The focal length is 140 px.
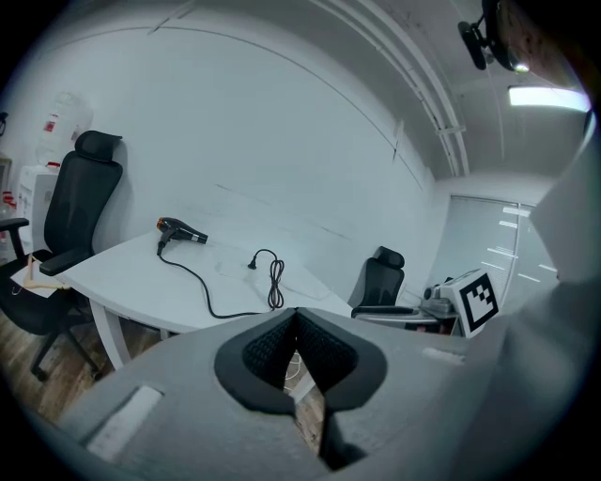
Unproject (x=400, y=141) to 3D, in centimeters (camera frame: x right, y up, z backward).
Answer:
(119.0, 115.3, -126.8)

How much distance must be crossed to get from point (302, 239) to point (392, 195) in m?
1.13

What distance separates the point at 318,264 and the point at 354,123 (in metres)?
1.22

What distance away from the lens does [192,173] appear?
0.61 metres

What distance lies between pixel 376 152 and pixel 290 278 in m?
1.33

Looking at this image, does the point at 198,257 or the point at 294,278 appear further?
the point at 294,278

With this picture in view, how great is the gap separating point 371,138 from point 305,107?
686mm

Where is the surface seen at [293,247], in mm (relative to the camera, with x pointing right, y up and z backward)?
(-41, -58, -935)

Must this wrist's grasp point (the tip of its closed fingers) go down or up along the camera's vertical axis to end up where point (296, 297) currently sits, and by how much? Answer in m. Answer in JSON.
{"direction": "down", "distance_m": 0.163}

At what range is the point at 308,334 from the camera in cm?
8.5

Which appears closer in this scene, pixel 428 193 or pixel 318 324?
pixel 318 324

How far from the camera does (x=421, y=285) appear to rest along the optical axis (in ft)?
5.60

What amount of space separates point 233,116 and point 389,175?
1439 mm

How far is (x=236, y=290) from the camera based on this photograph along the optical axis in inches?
15.39

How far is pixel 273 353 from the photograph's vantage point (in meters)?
0.07

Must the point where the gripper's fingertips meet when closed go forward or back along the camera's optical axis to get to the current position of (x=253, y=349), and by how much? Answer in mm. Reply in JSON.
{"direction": "back", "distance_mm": 50}

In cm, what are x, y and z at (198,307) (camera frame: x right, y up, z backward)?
(-22.4, -15.3, -25.8)

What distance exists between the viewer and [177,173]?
1.874ft

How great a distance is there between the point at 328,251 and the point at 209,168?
94.5 cm

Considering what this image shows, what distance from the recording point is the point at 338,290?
119.9cm

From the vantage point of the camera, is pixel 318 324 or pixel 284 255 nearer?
pixel 318 324

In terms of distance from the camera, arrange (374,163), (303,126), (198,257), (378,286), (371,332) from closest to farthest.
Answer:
(371,332)
(198,257)
(303,126)
(374,163)
(378,286)

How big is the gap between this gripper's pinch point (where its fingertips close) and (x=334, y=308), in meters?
0.47

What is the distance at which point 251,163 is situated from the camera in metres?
0.73

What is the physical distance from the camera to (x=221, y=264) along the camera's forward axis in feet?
1.67

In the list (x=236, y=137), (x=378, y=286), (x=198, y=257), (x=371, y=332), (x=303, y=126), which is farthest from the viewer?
(x=378, y=286)

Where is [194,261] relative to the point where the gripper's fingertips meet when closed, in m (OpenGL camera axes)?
(-0.383, -0.028, -0.328)
